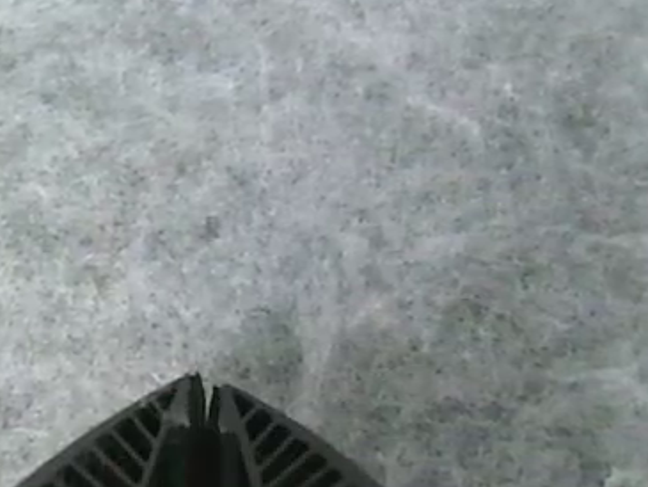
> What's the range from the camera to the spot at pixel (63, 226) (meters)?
0.152 m
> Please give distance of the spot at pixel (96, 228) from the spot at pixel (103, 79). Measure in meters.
0.032 m
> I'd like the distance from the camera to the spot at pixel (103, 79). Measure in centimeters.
16.1 cm
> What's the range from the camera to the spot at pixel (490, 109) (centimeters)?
15.4 cm
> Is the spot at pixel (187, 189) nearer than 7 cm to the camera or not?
nope
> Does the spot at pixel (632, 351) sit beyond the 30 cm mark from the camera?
nope
